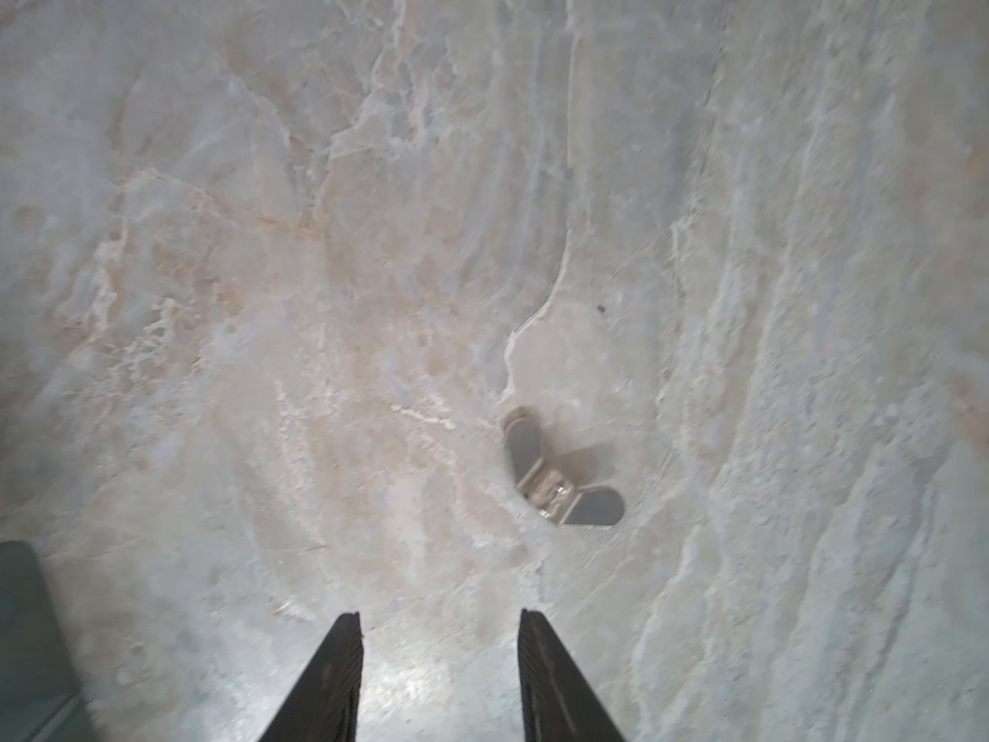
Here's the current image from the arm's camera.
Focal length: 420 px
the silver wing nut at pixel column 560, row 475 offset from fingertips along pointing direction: 3.3 in.
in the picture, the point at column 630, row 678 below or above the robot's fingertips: Below.
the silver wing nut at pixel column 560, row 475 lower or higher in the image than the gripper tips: Higher.
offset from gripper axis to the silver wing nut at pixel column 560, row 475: Right: 2.1 in / down: 0.8 in.
